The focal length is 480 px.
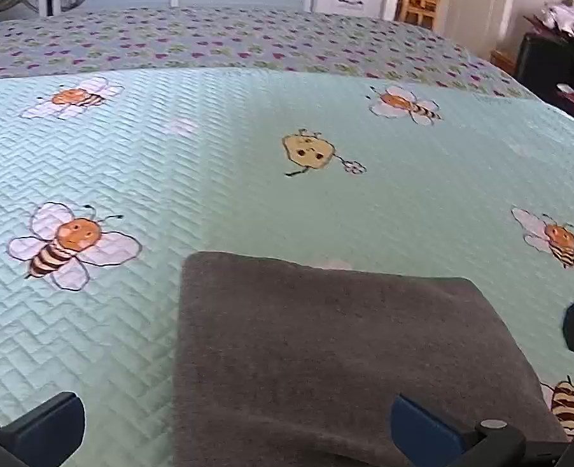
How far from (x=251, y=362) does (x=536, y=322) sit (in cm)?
31.1

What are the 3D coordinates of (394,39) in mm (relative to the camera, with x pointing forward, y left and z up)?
(1370, -340, 599)

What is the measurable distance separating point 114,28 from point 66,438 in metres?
1.302

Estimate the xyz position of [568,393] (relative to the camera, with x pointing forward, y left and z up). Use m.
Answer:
(0.359, -0.257, -0.135)

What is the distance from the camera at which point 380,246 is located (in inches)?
19.33

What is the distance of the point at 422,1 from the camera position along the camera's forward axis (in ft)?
14.554

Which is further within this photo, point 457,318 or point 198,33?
point 198,33

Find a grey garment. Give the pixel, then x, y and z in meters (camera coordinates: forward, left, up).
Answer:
(335, 372), at (0.287, -0.031, -0.085)

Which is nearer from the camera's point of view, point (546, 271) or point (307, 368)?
point (307, 368)

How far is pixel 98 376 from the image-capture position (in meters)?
0.317

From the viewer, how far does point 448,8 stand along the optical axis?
3042 mm

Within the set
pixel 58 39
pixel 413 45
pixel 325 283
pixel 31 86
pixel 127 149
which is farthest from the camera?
pixel 413 45

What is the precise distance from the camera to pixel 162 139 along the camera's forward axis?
62.9 cm

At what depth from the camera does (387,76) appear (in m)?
1.018

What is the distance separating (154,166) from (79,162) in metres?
0.099

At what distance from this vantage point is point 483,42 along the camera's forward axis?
8.571 ft

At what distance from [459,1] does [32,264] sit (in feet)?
10.879

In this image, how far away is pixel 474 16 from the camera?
270.2 cm
